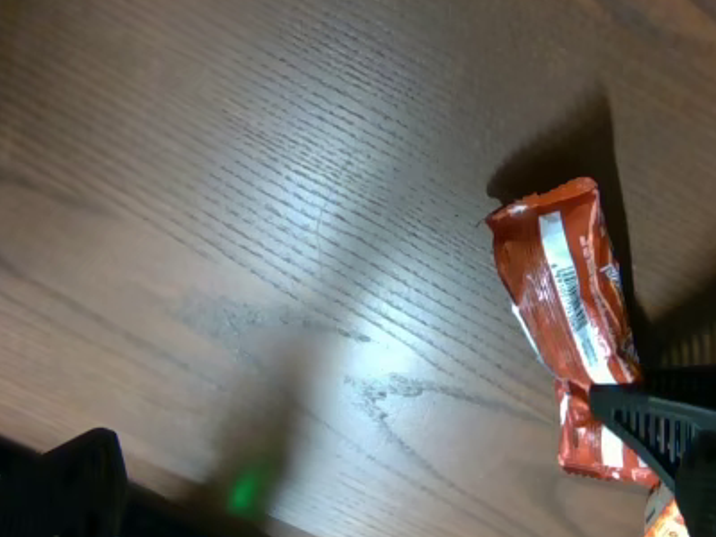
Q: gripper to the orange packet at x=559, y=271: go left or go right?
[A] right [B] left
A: A
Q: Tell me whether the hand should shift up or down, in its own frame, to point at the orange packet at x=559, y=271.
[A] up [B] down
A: B
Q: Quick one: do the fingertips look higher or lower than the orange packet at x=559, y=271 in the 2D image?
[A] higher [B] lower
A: B
